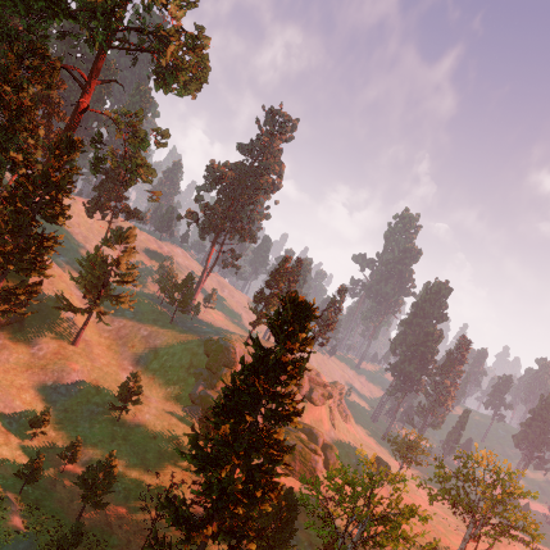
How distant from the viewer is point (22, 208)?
132 ft

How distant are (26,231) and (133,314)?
2656 centimetres

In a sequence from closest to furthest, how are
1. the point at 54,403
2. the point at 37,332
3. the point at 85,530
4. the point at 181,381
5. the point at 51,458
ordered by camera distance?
the point at 85,530
the point at 51,458
the point at 54,403
the point at 37,332
the point at 181,381

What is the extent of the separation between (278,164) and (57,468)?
6044cm

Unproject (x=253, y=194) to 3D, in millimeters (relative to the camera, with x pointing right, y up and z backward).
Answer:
(-3960, 14421, -78740)

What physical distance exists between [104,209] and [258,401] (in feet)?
179

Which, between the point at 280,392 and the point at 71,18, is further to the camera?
the point at 71,18

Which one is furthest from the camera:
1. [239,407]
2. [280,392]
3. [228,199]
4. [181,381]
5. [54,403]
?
[228,199]

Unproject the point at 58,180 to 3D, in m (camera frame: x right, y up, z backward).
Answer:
(-20.34, 8.59, -40.51)

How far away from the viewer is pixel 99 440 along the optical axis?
41.1m

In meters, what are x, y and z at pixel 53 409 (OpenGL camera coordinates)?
(-23.19, -14.30, -42.18)

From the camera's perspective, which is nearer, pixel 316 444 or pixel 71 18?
pixel 71 18

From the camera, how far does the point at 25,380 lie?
4309cm

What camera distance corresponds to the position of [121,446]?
41730 millimetres

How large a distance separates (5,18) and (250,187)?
4342 centimetres

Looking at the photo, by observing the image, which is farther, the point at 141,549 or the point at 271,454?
the point at 141,549

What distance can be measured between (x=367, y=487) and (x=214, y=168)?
58.9 metres

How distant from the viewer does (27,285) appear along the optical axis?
133ft

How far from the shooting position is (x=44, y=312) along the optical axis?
178 ft

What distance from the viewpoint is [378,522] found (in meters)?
32.0

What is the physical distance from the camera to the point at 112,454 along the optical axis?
32.3 m

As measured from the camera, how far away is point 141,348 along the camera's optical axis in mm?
59538

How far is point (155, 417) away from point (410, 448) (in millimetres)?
43672
